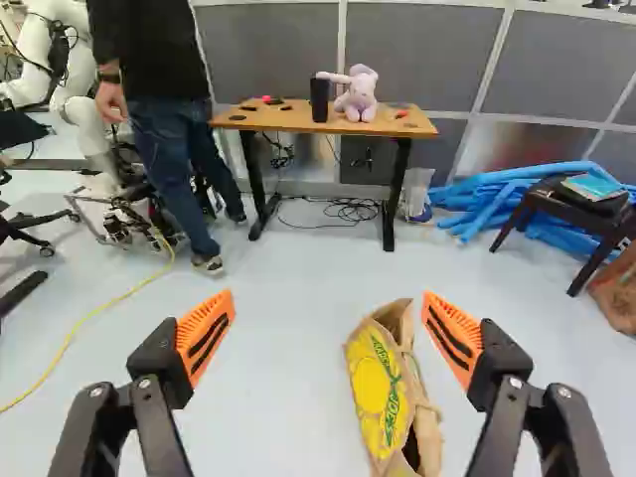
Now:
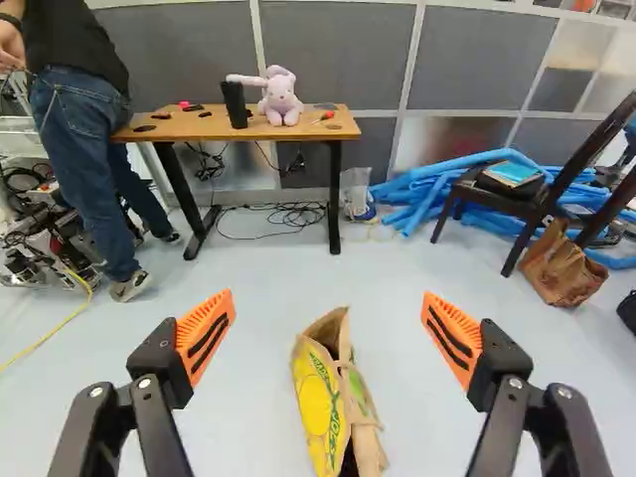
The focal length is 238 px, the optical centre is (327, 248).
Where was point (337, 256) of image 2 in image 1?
[390, 254]
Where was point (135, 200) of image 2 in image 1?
[215, 181]
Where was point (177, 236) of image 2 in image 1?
[244, 217]
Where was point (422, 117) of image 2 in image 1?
[494, 122]
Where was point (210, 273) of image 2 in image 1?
[270, 255]
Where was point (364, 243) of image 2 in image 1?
[418, 244]
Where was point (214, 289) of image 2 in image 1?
[273, 269]
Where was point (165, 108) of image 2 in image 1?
[250, 101]
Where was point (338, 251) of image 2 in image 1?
[391, 249]
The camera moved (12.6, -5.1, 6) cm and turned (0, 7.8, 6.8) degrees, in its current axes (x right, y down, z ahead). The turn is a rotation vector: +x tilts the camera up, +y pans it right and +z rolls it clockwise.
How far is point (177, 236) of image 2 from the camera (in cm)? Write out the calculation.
In image 1: (244, 217)
Lens distortion: small
Without the rotation = (244, 217) rotated by (0, -7.8, -6.8) degrees = (202, 228)
Disparity in x = 202 − 177 = 25 px
Pixels from centre = 202 − 327 = -125 px
Depth = (focal length × move right − pixels from centre × move ahead) ÷ disparity = (238 × 12.6 − (-125) × 6) ÷ 25 = (2998.8 − (-750)) ÷ 25 = 3748.8 ÷ 25 = 150.0 cm
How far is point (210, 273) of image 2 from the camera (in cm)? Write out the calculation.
In image 1: (270, 255)
Lens distortion: small
Without the rotation = (270, 255) rotated by (0, -7.8, -6.8) degrees = (236, 264)
Disparity in x = 236 − 210 = 26 px
Pixels from centre = 236 − 327 = -91 px
Depth = (focal length × move right − pixels from centre × move ahead) ÷ disparity = (238 × 12.6 − (-91) × 6) ÷ 26 = (2998.8 − (-546)) ÷ 26 = 3544.8 ÷ 26 = 136.3 cm
